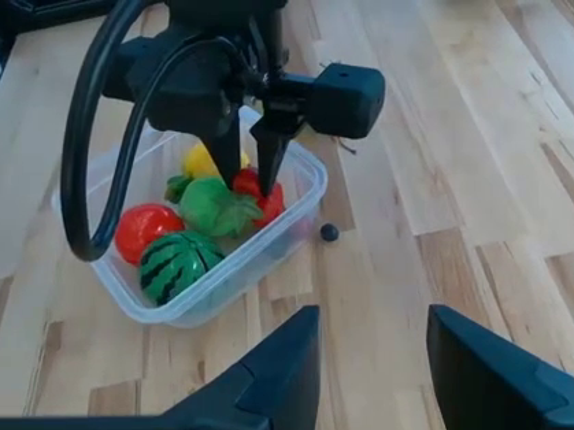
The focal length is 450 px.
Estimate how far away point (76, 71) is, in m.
0.576
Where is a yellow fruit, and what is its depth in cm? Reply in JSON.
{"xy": [199, 166], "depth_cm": 39.1}
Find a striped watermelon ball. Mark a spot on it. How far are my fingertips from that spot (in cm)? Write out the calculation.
Where the fingertips would meet: at (379, 325), depth ≈ 10.9 cm
Striped watermelon ball: at (184, 254), depth ≈ 32.5 cm
Ahead = object depth - fingertip depth = 32.5 - 10.9 = 21.6 cm
Right of the fingertips ≈ -12.2 cm
Down from the fingertips ≈ -1.5 cm
Straight-line distance = √(ahead² + right² + down²) = √(21.6² + (-12.2)² + (-1.5)²) = 24.9 cm
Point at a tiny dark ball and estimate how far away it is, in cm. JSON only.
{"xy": [330, 233], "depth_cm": 37.9}
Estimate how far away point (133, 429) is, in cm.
3.5
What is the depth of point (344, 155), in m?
0.433
